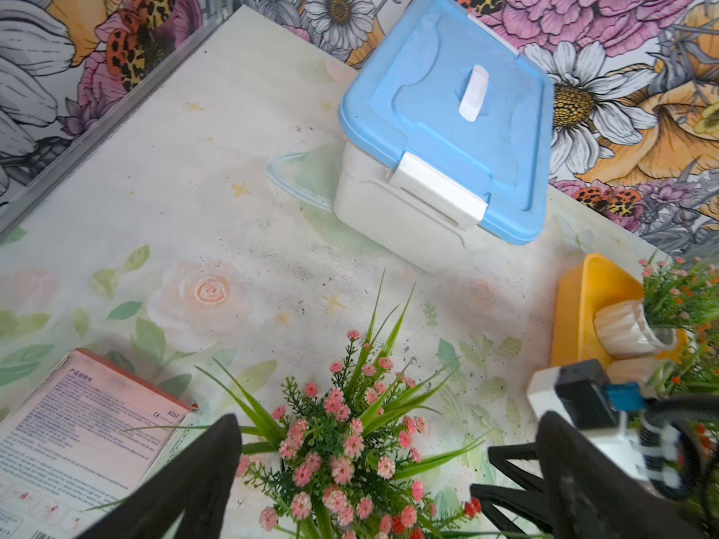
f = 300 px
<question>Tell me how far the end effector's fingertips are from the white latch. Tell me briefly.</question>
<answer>Distance is 223 millimetres.</answer>
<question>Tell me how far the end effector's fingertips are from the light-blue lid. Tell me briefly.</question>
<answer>Distance is 284 millimetres.</answer>
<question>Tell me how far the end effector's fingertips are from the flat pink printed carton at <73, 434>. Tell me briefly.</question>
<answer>Distance is 280 millimetres.</answer>
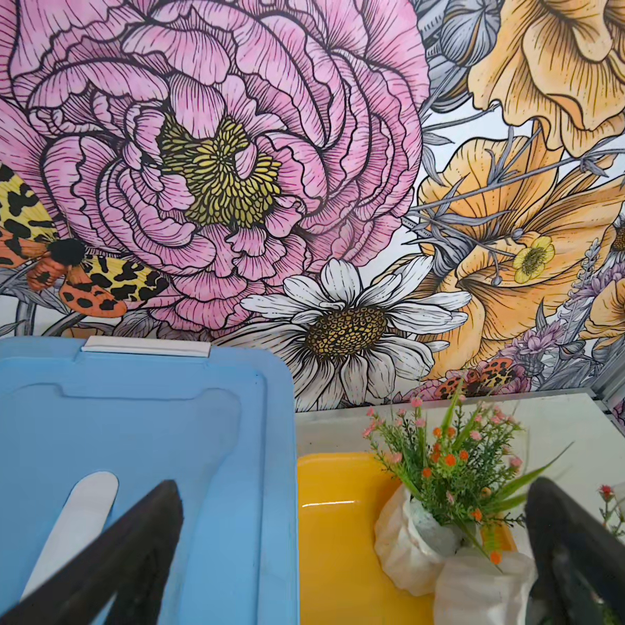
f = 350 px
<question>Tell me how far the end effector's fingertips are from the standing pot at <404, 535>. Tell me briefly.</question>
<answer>Distance is 304 millimetres.</answer>
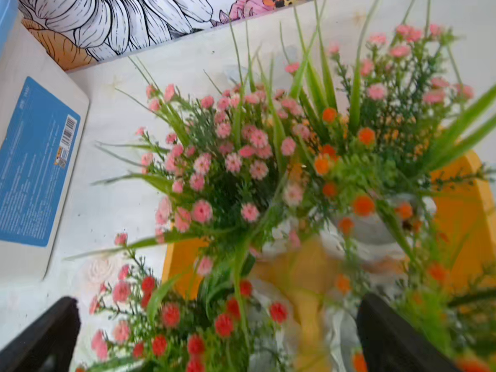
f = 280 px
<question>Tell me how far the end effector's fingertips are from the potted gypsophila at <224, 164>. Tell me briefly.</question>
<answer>Distance is 95 millimetres.</answer>
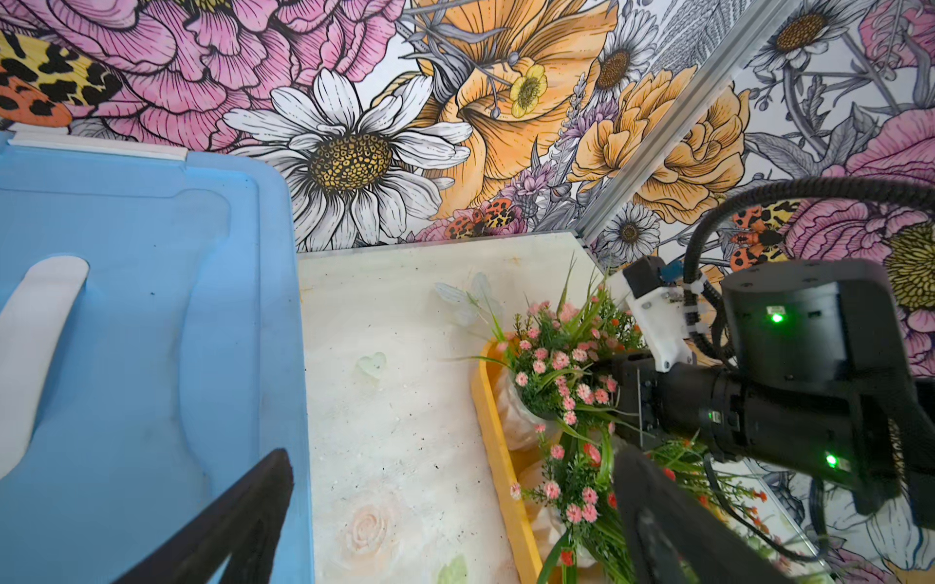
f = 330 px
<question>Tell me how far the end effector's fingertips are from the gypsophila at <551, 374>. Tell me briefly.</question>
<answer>Distance is 234 millimetres.</answer>
